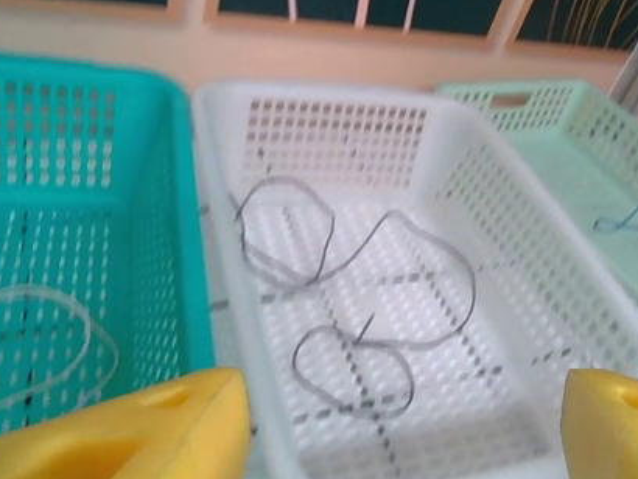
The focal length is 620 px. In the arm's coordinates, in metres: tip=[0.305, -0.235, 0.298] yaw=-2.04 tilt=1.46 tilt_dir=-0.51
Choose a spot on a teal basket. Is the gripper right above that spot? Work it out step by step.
Teal basket: pixel (11, 131)
Spot straight below the gripper: below the image
Offset right in the image: about -0.224 m
Offset up in the image: about 0.322 m
Image right, in the arm's axes = (cos(yaw), sin(yaw)) = (cos(-2.04), sin(-2.04)) = (-0.452, -0.892)
Image up, in the arm's axes = (-sin(yaw), cos(yaw)) = (0.892, -0.452)
Move = offset right * image right + offset up * image up = -0.224 * (-0.452, -0.892) + 0.322 * (0.892, -0.452) = (0.388, 0.054) m
Target = tip + move = (0.305, -0.235) + (0.388, 0.054) = (0.693, -0.181) m
Length of the move = sqrt(0.388^2 + 0.054^2) = 0.392 m
Lined up (within 0.02 m)? 0.392 >= 0.02, so no
